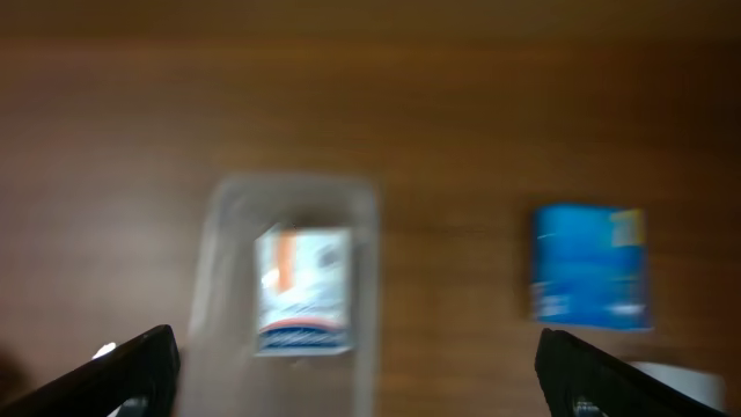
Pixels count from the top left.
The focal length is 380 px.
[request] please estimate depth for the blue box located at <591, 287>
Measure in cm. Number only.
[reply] 34.8
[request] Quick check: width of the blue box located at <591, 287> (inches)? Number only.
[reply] 4.1
